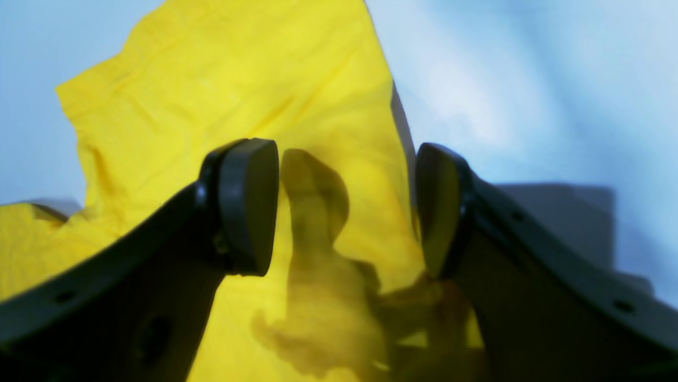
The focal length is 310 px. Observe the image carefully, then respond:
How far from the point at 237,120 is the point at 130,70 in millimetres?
92

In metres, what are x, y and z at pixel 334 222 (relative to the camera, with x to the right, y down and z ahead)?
(-0.002, 0.014, 0.137)

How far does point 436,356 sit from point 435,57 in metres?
0.12

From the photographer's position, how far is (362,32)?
0.434 ft

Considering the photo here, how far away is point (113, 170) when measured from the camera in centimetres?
19.9

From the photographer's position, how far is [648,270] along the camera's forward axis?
0.10 meters

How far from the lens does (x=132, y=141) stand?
0.20 metres

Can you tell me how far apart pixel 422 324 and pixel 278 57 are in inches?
5.37

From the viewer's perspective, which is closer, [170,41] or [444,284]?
[444,284]

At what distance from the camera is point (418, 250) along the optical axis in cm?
12.4

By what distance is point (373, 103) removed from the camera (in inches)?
5.12

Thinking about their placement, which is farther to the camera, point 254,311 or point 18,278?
point 18,278

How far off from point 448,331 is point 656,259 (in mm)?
71

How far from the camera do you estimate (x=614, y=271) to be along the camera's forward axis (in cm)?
10.1

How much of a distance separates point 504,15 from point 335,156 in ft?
0.27

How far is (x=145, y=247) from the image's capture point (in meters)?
0.07

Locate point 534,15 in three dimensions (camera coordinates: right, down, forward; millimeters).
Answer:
(69, -62, 108)

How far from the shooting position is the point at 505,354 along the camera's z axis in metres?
0.07

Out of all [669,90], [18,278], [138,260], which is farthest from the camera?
[18,278]

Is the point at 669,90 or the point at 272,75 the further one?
the point at 272,75

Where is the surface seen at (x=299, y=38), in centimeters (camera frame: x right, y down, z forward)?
(-1.8, -7.2, 14.6)

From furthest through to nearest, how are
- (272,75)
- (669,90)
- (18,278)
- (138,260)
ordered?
1. (18,278)
2. (272,75)
3. (669,90)
4. (138,260)

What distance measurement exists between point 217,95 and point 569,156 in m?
0.16
